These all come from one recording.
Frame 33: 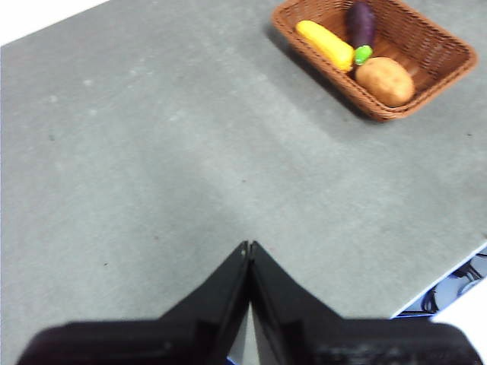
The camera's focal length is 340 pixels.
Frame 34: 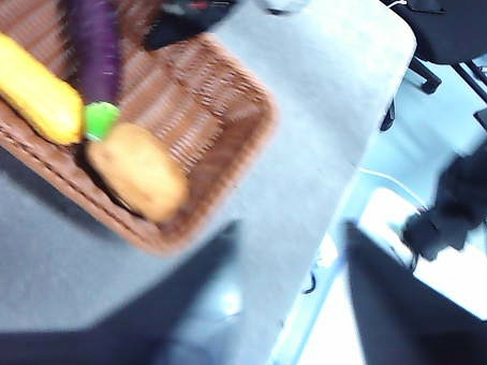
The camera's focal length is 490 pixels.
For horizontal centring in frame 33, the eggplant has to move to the left.
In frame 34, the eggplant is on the left.
